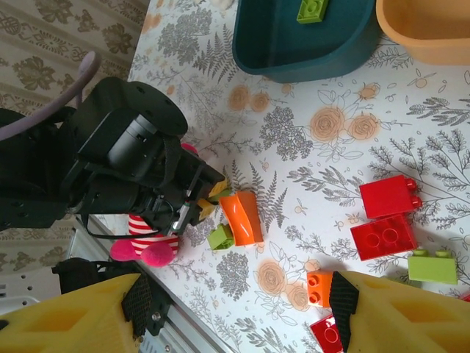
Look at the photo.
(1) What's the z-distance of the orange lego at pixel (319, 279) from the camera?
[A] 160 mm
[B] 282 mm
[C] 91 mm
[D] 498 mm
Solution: [B] 282 mm
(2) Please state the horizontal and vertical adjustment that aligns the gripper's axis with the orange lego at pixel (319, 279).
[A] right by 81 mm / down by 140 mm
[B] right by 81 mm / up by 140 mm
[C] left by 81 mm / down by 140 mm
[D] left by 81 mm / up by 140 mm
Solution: [A] right by 81 mm / down by 140 mm
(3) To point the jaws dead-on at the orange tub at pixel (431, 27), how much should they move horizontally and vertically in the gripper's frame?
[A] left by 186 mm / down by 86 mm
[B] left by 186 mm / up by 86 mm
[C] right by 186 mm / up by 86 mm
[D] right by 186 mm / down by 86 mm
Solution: [C] right by 186 mm / up by 86 mm
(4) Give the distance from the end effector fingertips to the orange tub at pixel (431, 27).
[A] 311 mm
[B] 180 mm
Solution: [A] 311 mm
